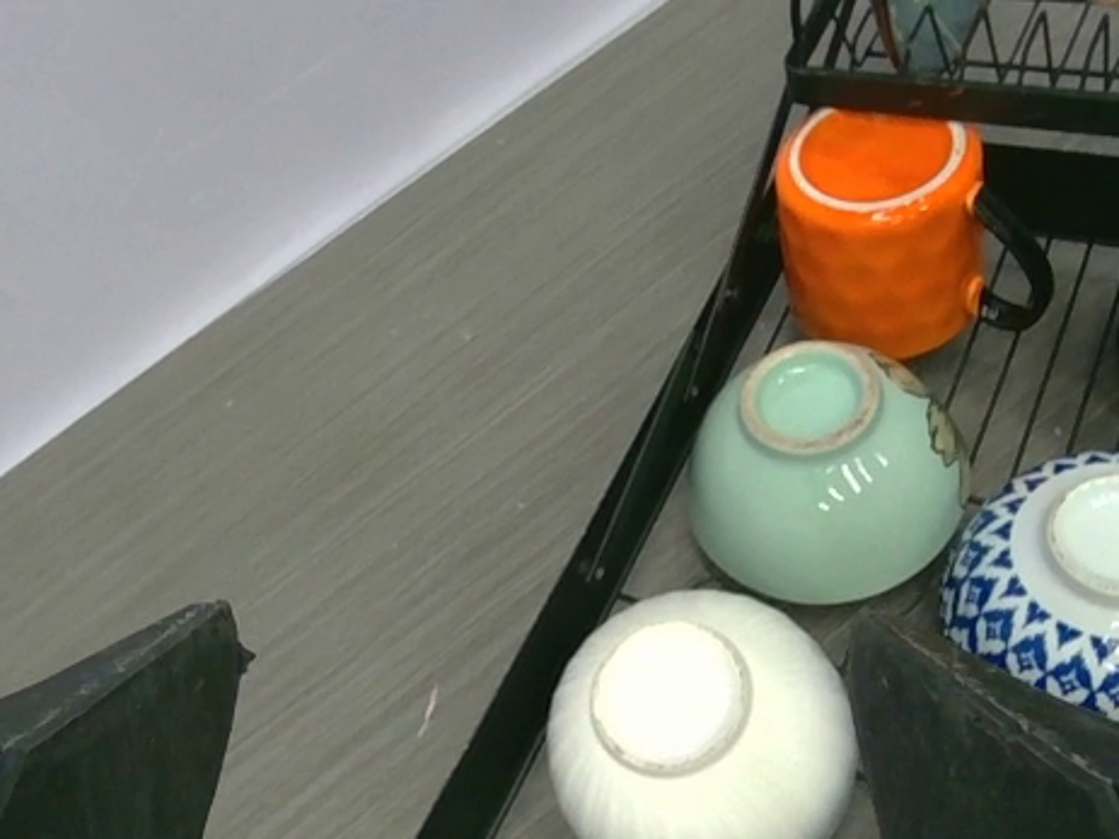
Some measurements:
width across the orange mug (metres): 0.092
